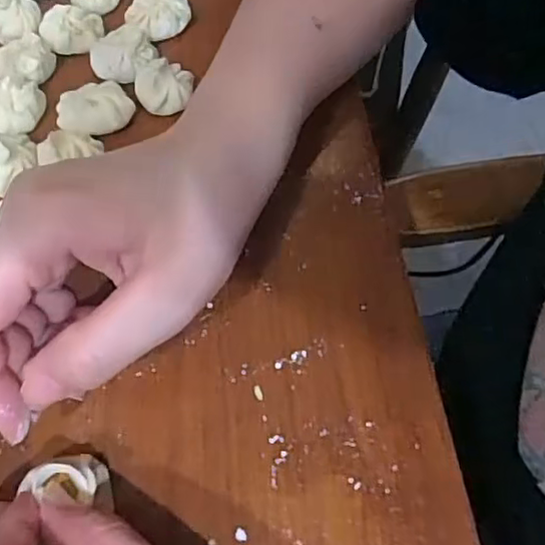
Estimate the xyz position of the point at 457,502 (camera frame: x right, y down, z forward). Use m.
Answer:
(0.062, 0.077, 0.250)

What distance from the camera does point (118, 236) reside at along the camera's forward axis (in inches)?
7.53

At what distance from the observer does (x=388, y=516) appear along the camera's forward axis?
0.243 meters

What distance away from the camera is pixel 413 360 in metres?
0.269

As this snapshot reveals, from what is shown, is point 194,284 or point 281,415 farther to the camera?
point 281,415

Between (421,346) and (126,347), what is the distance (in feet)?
0.428

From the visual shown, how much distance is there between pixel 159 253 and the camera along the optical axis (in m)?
0.197

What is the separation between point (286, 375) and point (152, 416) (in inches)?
2.14

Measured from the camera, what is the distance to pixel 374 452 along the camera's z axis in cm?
25.1

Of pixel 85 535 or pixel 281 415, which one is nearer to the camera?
pixel 85 535

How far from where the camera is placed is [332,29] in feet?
0.872

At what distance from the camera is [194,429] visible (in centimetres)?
24.6

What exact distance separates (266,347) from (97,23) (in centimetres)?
19.8

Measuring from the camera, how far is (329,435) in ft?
0.824

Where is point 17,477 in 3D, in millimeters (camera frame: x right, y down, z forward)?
(-94, 73, 231)

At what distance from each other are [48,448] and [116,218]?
0.324 feet

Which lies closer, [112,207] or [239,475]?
[112,207]

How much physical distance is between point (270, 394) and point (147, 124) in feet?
0.470

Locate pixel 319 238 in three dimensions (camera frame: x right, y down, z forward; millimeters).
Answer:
(20, -17, 285)

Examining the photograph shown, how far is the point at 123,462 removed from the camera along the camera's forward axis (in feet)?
0.781

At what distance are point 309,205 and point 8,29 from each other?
0.188m
